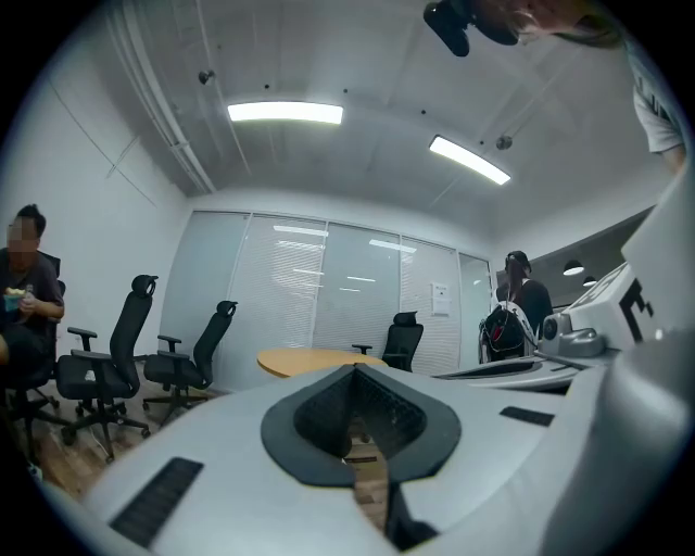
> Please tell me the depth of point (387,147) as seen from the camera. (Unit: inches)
80in
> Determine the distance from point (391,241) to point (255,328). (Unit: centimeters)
209cm
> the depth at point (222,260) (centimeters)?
180cm
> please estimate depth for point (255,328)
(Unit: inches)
67in
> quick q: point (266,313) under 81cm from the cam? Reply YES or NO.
NO
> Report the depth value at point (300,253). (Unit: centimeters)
200cm
